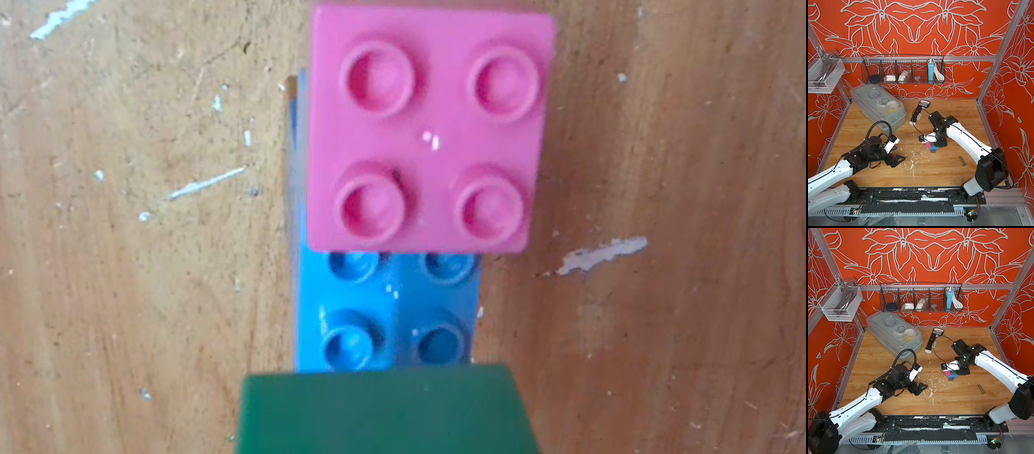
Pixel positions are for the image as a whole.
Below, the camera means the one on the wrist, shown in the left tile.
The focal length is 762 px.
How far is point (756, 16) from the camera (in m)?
0.21
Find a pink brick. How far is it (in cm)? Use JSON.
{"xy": [429, 126], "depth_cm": 10.1}
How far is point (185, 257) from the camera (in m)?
0.21
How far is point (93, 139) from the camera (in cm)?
19.3
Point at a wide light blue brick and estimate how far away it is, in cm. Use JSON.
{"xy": [383, 319], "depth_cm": 13.1}
